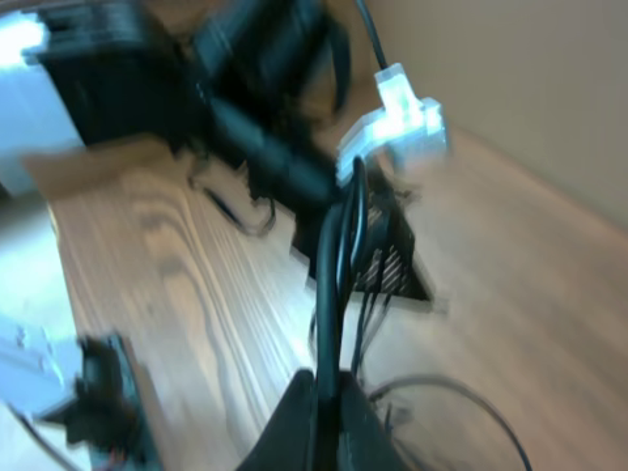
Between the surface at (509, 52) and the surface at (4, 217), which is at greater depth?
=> The surface at (4, 217).
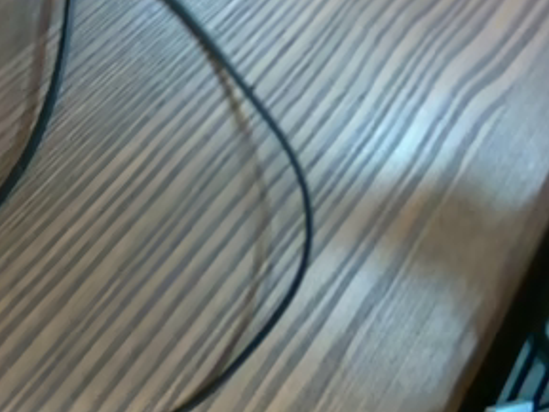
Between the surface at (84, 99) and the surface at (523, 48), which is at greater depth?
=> The surface at (523, 48).
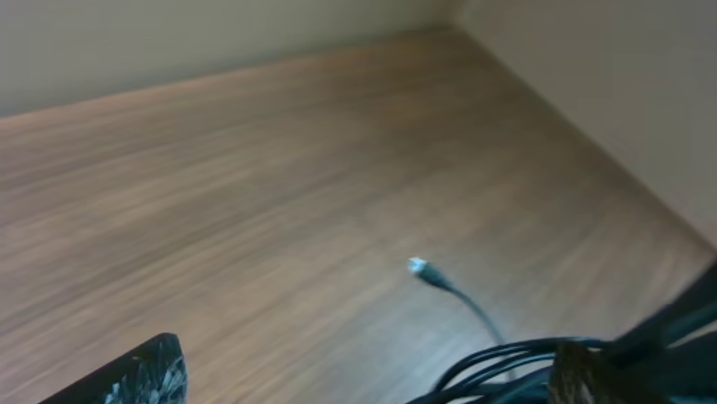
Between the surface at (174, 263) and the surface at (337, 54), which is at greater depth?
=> The surface at (337, 54).
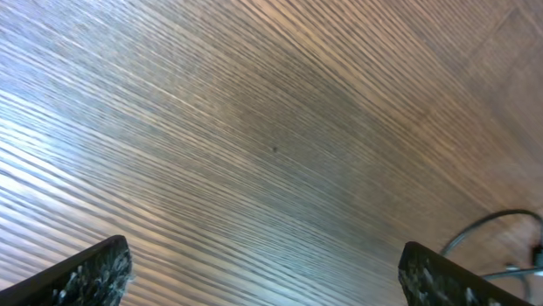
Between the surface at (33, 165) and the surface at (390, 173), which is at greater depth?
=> The surface at (390, 173).
